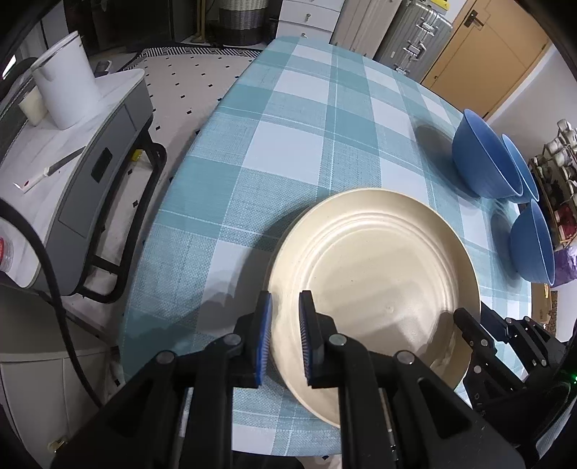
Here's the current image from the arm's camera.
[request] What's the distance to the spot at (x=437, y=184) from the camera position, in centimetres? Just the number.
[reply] 25.3
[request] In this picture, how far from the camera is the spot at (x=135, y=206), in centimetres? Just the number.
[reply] 59.7
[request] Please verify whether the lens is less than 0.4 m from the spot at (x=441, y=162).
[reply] yes
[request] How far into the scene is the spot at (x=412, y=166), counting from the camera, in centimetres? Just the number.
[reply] 25.1
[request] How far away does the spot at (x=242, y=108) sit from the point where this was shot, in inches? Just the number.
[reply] 9.0
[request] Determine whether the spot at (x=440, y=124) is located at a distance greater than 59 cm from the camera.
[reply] no
